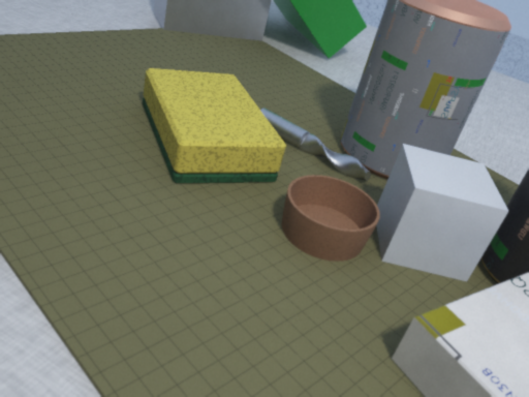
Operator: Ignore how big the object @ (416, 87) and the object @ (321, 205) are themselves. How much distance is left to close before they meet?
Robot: roughly 5.9 centimeters
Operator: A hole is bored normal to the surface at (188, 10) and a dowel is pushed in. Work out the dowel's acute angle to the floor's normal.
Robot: roughly 90°
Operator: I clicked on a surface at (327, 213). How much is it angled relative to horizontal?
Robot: roughly 1°
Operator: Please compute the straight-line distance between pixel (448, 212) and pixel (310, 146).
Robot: roughly 11.9 centimeters
